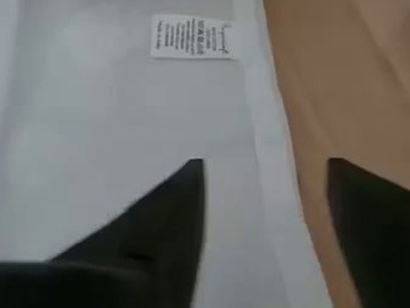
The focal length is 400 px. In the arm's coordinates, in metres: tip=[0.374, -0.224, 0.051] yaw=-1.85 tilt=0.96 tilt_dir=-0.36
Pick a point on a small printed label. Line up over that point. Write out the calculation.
Small printed label: pixel (192, 37)
Going straight down, the gripper lands at: (238, 247)
Error right in the image ≈ -0.024 m
Error up in the image ≈ 0.109 m
Image right, in the arm's axes = (cos(yaw), sin(yaw)) = (cos(-1.85), sin(-1.85)) = (-0.276, -0.961)
Image up, in the arm's axes = (-sin(yaw), cos(yaw)) = (0.961, -0.276)
Move = error right × image right + error up × image up = -0.024 × (-0.276, -0.961) + 0.109 × (0.961, -0.276) = (0.111, -0.007) m
New position = tip + move = (0.374, -0.224) + (0.111, -0.007) = (0.485, -0.231) m
Distance to move = √(0.111² + (-0.007)²) = 0.111 m
Lined up already (within 0.02 m)? 0.111 ≥ 0.02, so no
